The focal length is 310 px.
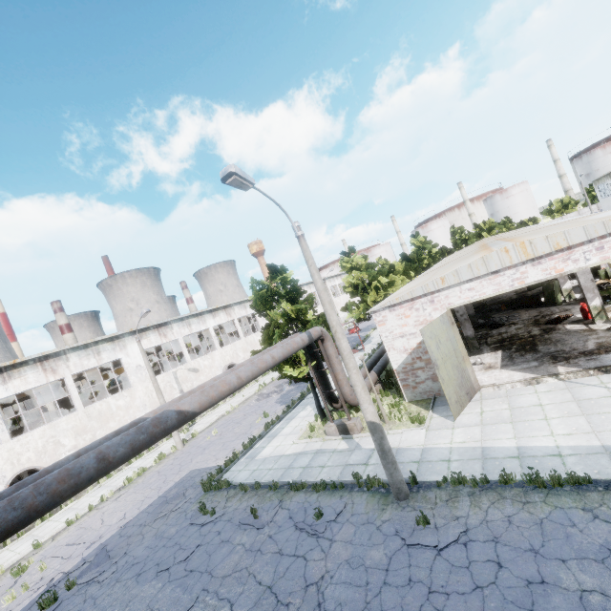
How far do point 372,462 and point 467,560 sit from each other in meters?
5.04

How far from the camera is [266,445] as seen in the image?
17.1 m

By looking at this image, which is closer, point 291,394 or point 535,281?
point 535,281

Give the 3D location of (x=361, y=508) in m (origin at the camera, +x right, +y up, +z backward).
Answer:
(1.74, -6.33, -9.54)

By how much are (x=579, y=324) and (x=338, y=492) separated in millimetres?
15934

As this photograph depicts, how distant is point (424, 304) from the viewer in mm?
14336

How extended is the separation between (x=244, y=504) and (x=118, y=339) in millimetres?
19658

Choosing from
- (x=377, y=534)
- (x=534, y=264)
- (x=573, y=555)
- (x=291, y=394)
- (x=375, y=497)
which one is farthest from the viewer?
(x=291, y=394)

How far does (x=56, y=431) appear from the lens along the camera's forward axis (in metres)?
20.7

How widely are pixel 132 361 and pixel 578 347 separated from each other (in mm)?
30012

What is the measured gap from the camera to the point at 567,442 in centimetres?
894

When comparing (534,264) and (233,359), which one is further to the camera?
(233,359)

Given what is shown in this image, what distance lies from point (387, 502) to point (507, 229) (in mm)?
89641

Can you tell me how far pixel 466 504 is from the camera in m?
8.18

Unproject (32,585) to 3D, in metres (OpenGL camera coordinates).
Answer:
(-10.98, -11.29, -12.30)

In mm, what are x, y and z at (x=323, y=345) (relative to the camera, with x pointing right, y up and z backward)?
(869, -1950, -15039)

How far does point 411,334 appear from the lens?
14891mm

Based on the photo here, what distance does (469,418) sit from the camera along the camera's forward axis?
12.1 meters

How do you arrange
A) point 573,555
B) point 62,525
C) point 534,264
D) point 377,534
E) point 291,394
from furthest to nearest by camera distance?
point 291,394 → point 62,525 → point 534,264 → point 377,534 → point 573,555

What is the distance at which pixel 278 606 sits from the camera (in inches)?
291

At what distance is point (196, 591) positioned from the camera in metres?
8.84

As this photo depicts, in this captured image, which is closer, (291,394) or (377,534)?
(377,534)

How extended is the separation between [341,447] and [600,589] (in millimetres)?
9167
